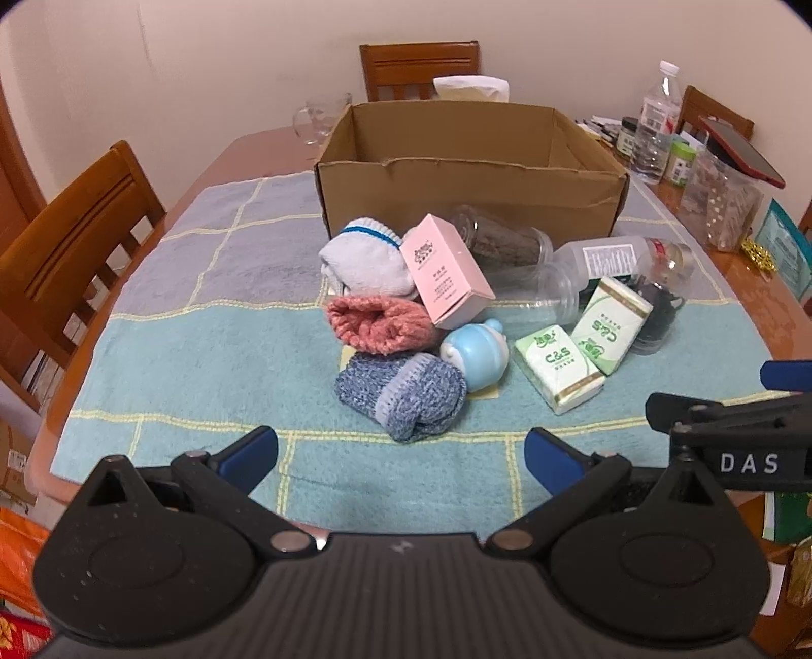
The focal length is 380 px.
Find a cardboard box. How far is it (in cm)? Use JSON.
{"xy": [393, 161], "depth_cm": 28.7}
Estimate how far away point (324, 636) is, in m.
0.037
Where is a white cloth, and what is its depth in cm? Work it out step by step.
Position in the image: (362, 261)
Edge pixels: (319, 254), (404, 259)
Size in pixels = sqrt((404 - 319)**2 + (259 - 254)**2) = 85 px
True size ~ 6.6 cm
Distance from the camera = focal length * true size / size in pixels = 380 * 6.6 / 85 = 29.5 cm
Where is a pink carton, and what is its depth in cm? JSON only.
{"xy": [452, 287], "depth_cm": 24.4}
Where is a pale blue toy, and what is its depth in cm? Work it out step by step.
Position in the image: (477, 351)
Edge pixels: (463, 326), (492, 384)
Size in pixels = sqrt((492 - 463)**2 + (384 - 326)**2) = 65 px
True size ~ 4.4 cm
Distance from the camera = focal length * true size / size in pixels = 380 * 4.4 / 65 = 25.7 cm
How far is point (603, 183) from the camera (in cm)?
28.8
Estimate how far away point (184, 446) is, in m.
0.243
